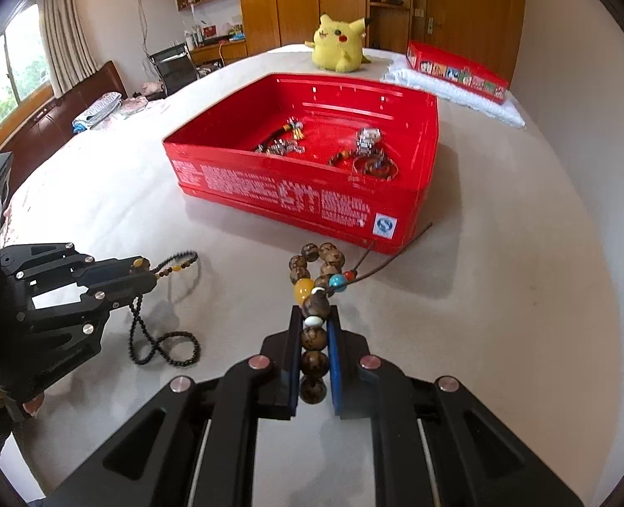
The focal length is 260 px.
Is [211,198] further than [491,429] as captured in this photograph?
Yes

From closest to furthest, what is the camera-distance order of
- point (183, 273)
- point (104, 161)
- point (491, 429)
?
point (491, 429), point (183, 273), point (104, 161)

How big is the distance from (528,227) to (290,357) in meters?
0.28

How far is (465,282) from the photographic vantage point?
17.5cm

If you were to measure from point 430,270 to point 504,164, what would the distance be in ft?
0.83

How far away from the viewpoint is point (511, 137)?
0.33m

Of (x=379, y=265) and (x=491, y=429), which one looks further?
(x=379, y=265)

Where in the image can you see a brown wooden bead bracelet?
(313, 337)

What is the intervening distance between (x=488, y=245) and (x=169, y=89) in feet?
8.84

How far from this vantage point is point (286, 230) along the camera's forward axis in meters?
0.21

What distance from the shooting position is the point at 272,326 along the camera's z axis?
165 mm

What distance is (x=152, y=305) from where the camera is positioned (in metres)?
0.18

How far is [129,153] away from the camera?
13.16 inches

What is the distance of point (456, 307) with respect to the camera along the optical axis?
16.4cm

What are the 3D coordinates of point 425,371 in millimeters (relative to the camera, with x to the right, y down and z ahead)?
(73, 76, 140)

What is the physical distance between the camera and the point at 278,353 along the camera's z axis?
8.5 centimetres

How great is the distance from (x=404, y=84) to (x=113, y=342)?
25.53 inches

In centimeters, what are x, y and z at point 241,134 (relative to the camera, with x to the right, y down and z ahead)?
(-9.5, -16.1, 30.8)
